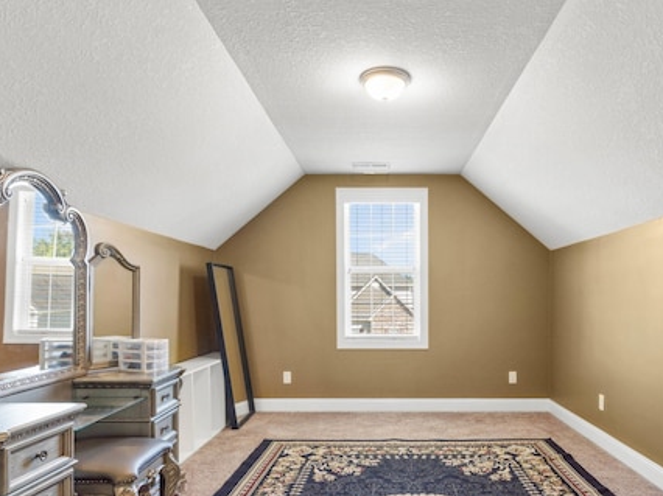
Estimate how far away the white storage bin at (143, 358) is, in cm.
261.5
